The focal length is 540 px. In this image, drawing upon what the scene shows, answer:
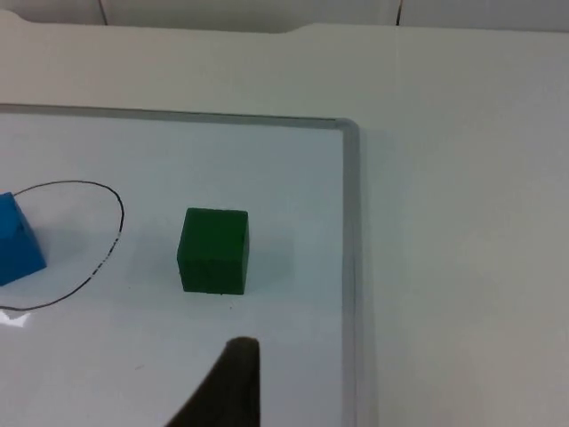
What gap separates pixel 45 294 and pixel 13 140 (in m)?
0.204

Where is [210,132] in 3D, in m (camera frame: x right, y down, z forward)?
(-0.076, -0.101, 0.565)

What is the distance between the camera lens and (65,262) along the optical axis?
45.6cm

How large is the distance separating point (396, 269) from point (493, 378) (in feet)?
0.364

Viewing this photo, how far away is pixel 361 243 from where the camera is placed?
1.543ft

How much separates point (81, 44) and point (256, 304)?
44.7cm

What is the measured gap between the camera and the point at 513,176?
20.68 inches

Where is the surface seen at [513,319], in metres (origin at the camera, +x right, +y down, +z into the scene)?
(0.178, 0.070, 0.422)

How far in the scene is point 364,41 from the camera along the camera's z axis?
68.7 cm

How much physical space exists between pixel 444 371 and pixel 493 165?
0.772ft

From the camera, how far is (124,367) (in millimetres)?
395

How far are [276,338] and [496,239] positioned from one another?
0.704 feet

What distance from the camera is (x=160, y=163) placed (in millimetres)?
535

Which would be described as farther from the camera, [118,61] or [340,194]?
[118,61]

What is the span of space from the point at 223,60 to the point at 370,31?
0.196 m

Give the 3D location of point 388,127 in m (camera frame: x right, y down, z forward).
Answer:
(0.111, -0.107, 0.574)

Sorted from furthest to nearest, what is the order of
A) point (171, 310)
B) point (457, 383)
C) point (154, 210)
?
point (154, 210) > point (171, 310) > point (457, 383)

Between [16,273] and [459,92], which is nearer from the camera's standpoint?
[16,273]

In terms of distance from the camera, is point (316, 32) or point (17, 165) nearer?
point (17, 165)

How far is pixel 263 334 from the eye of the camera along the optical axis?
0.411 m

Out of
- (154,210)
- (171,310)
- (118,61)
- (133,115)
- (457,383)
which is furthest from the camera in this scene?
(118,61)

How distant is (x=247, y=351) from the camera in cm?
10.8

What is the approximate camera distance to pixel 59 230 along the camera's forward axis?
1.572 ft
